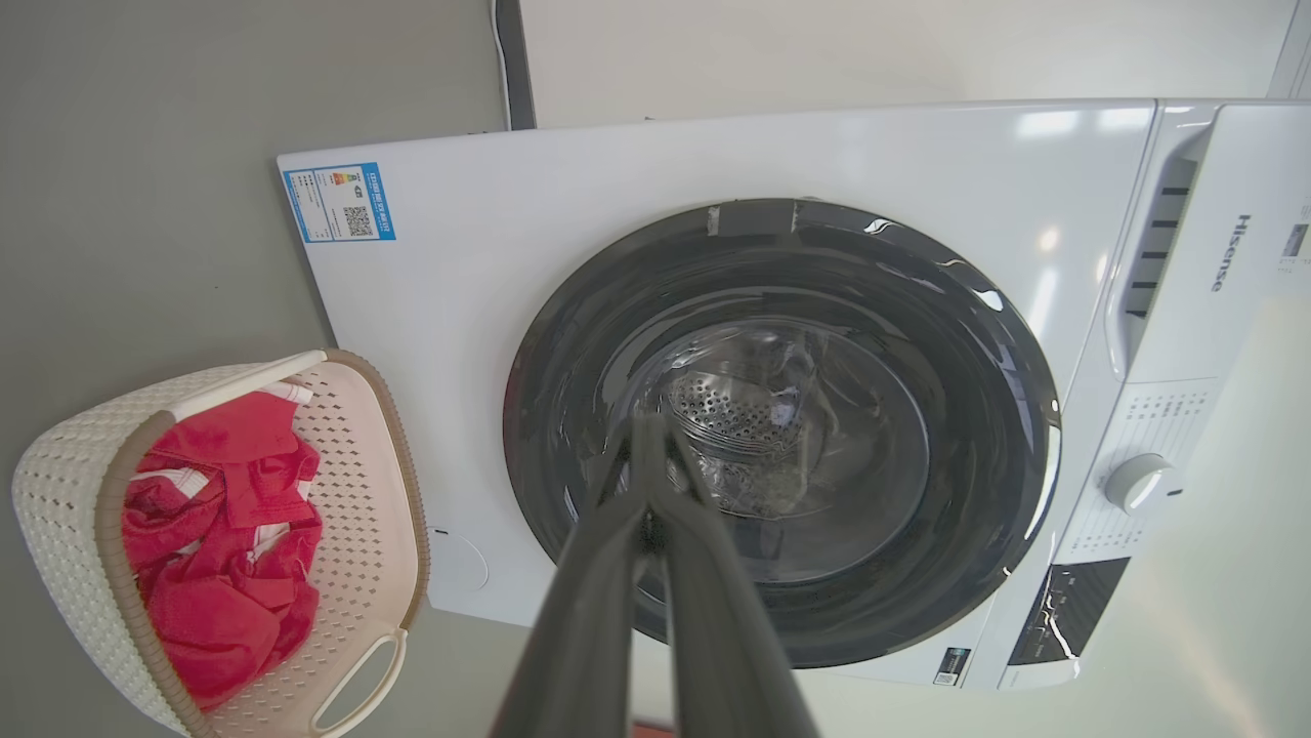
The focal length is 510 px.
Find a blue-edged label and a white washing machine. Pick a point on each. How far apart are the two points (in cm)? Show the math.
Blue-edged label: pixel (339, 196), depth: about 43.4 cm
White washing machine: pixel (922, 295), depth: about 38.5 cm
Difference across the image: about 49.3 cm
Depth difference = 43.4 - 38.5 = 4.9 cm
Total distance = sqrt(difference across the image^2 + depth difference^2) = sqrt(49.3^2 + 4.9^2) = 49.5 cm
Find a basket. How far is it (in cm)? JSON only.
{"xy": [321, 667], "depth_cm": 42.0}
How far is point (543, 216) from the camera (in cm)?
41.7
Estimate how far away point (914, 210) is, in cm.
37.8
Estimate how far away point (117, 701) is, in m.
0.326
